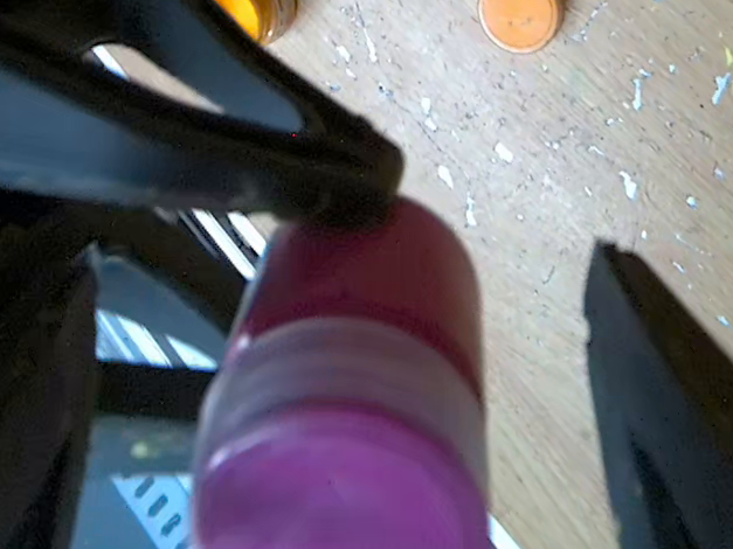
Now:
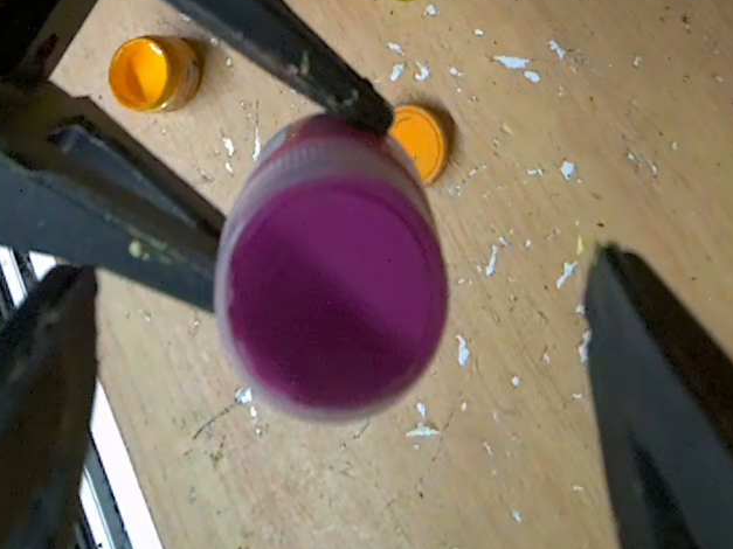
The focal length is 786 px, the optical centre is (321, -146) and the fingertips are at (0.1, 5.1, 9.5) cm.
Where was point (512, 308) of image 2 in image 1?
[670, 134]
